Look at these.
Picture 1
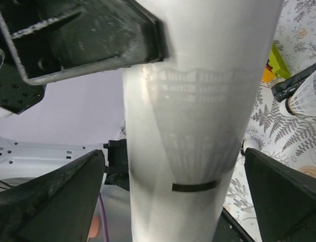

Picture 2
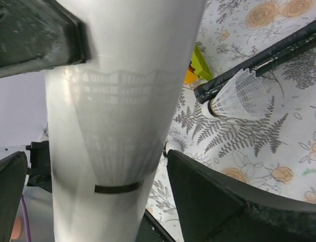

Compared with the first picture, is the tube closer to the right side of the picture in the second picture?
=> no
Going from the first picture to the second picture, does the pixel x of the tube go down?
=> yes
